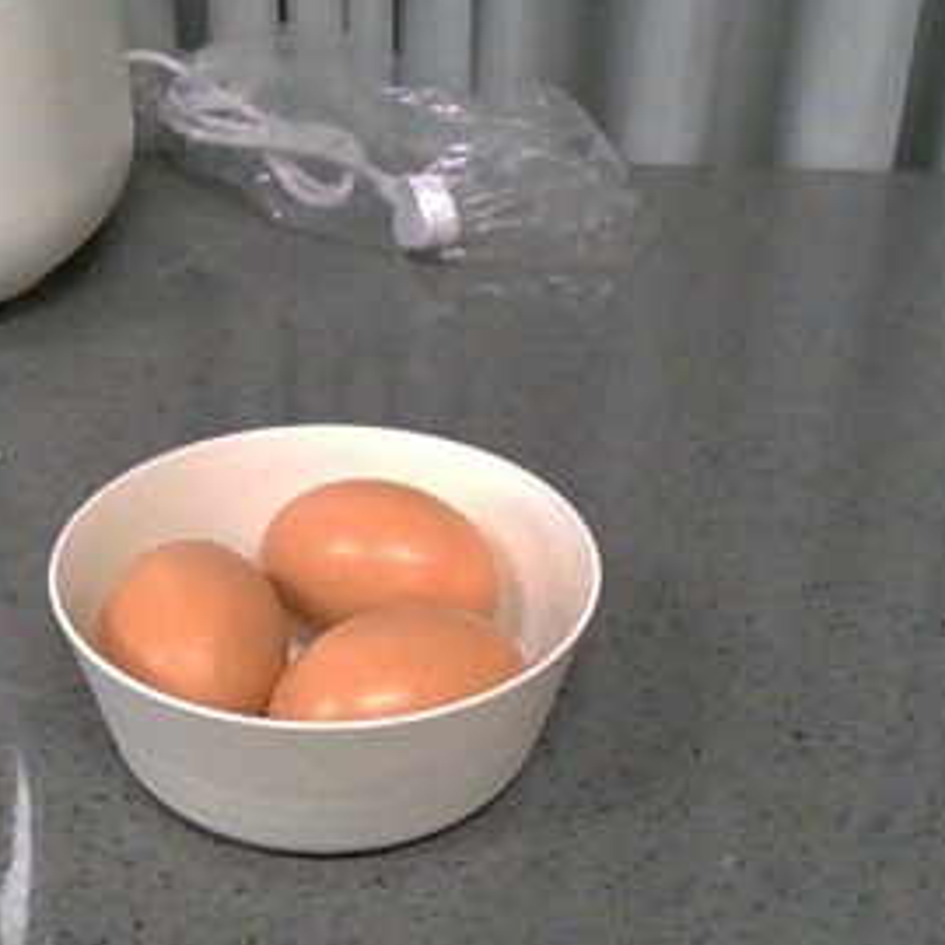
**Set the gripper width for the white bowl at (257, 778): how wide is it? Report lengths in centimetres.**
About 10.7 centimeters.

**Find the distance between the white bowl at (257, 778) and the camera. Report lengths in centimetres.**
About 26.7 centimeters.

